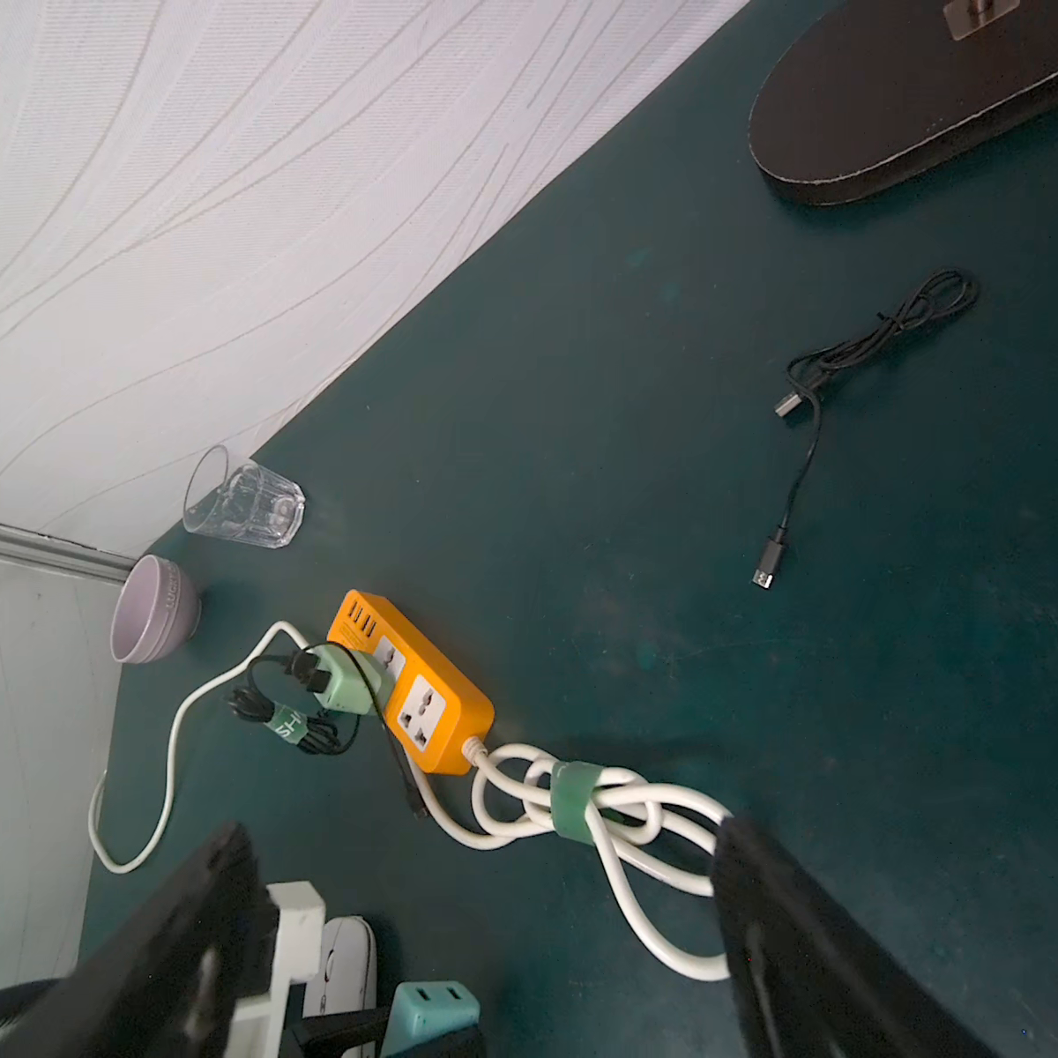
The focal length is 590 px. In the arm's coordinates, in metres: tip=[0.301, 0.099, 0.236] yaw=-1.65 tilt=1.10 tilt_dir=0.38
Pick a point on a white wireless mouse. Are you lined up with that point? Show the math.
White wireless mouse: pixel (341, 972)
Going straight down, the gripper lands at: (834, 846)
Offset right in the image ≈ -0.294 m
Offset up in the image ≈ -0.072 m
Image right, in the arm's axes = (cos(yaw), sin(yaw)) = (cos(-1.65), sin(-1.65)) = (-0.079, -0.997)
Image up, in the arm's axes = (-sin(yaw), cos(yaw)) = (0.997, -0.079)
Move = offset right × image right + offset up × image up = -0.294 × (-0.079, -0.997) + (-0.072) × (0.997, -0.079) = (-0.049, 0.299) m
New position = tip + move = (0.301, 0.099) + (-0.049, 0.299) = (0.252, 0.398) m
Distance to move = √((-0.049)² + 0.299²) = 0.303 m
Lined up (within 0.02 m)? 0.303 ≥ 0.02, so no
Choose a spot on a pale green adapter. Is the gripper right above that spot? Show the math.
Pale green adapter: pixel (341, 691)
Going straight down, the gripper lands at: (834, 846)
Offset right in the image ≈ -0.242 m
Offset up in the image ≈ 0.077 m
Image right, in the arm's axes = (cos(yaw), sin(yaw)) = (cos(-1.65), sin(-1.65)) = (-0.079, -0.997)
Image up, in the arm's axes = (-sin(yaw), cos(yaw)) = (0.997, -0.079)
Move = offset right × image right + offset up × image up = -0.242 × (-0.079, -0.997) + 0.077 × (0.997, -0.079) = (0.096, 0.235) m
New position = tip + move = (0.301, 0.099) + (0.096, 0.235) = (0.397, 0.334) m
Distance to move = √(0.096² + 0.235²) = 0.254 m
Lined up (within 0.02 m)? 0.254 ≥ 0.02, so no
